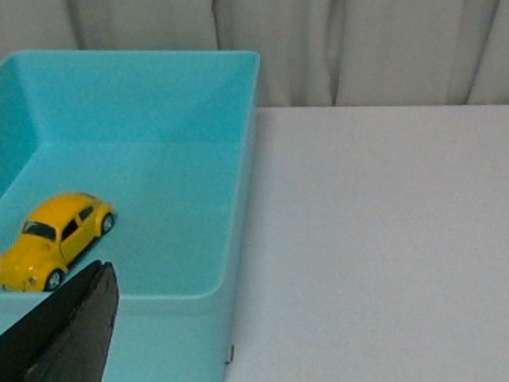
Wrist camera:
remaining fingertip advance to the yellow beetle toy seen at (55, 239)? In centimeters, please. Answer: 25.2 cm
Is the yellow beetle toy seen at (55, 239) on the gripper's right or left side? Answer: left
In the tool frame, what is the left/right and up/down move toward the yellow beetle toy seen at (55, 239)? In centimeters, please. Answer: left by 17.6 cm, down by 20.2 cm
